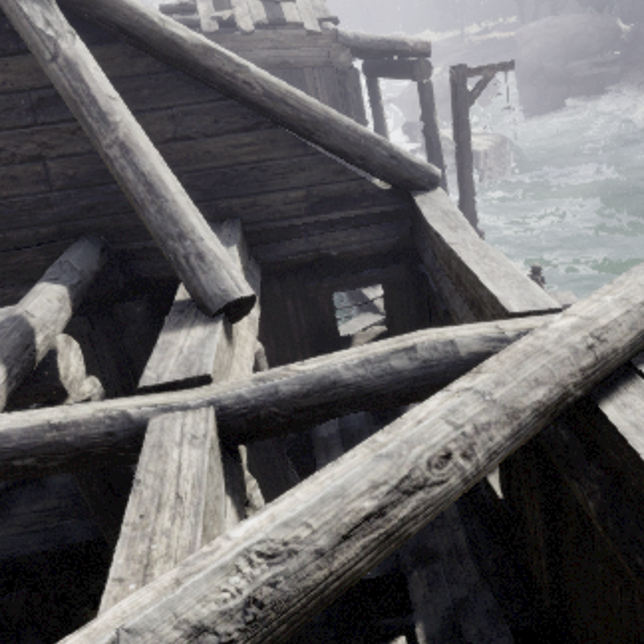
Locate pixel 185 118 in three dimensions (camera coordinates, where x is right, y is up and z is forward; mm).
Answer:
(-1509, 2266, 7621)

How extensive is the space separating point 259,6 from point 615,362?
1547 centimetres

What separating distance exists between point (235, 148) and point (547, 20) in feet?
150

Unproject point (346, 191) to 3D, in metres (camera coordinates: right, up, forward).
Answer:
(0.33, 1.56, 7.99)

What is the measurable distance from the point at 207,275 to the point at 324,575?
3.35m

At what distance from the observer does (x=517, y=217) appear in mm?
24339

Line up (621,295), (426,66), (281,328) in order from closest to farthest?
(621,295) → (281,328) → (426,66)

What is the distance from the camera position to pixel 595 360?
315cm

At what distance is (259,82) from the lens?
7.37m

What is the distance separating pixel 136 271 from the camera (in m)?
8.33

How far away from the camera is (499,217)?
24676 millimetres

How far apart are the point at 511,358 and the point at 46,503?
731cm

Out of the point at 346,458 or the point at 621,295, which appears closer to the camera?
the point at 346,458

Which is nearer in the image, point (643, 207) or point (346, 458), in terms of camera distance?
point (346, 458)

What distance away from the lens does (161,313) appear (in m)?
8.70

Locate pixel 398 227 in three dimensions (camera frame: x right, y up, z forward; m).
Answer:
(1.01, 1.18, 8.29)

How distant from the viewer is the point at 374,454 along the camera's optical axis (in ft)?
8.36

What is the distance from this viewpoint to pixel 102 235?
8039mm

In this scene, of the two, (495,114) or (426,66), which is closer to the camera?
(426,66)

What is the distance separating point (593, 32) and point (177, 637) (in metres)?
50.0

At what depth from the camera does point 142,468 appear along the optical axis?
3455 millimetres

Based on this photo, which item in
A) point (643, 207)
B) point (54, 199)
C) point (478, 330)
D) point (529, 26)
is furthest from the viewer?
point (529, 26)

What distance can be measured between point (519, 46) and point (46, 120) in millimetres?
45634
